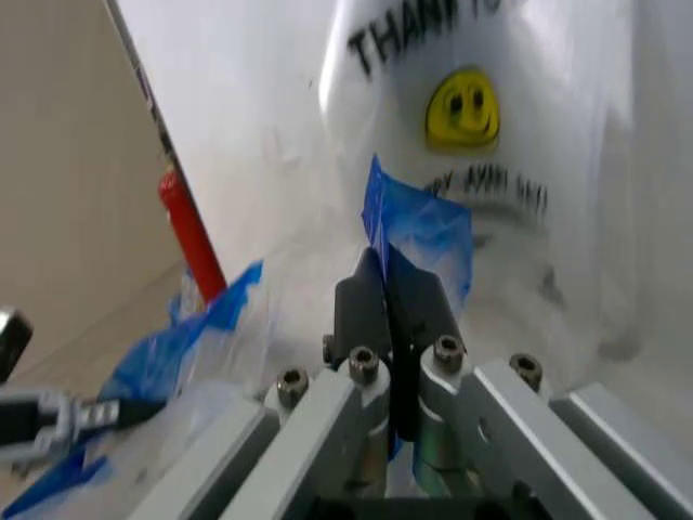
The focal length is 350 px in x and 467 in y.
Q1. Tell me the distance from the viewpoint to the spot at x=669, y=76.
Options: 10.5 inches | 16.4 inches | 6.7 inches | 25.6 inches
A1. 10.5 inches

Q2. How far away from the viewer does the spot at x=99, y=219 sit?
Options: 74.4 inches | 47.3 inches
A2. 74.4 inches

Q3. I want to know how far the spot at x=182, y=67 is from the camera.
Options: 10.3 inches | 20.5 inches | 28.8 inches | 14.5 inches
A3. 28.8 inches

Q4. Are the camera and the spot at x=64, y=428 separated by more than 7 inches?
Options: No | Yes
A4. Yes

